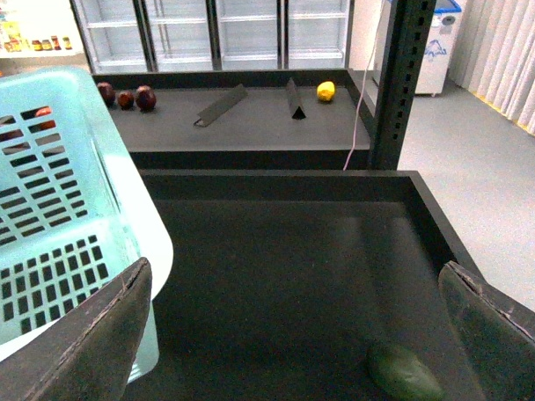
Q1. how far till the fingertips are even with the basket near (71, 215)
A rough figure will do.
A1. Approx. 27 cm.

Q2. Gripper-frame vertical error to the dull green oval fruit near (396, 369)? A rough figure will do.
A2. Go 33 cm down.

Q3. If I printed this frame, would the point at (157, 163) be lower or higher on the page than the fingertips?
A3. In the frame, the point at (157, 163) appears higher than the fingertips.

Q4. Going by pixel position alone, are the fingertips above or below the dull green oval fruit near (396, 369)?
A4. In the picture, the fingertips are above the dull green oval fruit near (396, 369).

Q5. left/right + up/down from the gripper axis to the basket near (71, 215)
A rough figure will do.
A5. You'd move 24 cm left and 16 cm down.

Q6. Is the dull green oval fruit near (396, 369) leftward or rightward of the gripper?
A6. The answer is right.

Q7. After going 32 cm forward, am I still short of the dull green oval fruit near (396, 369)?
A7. No.

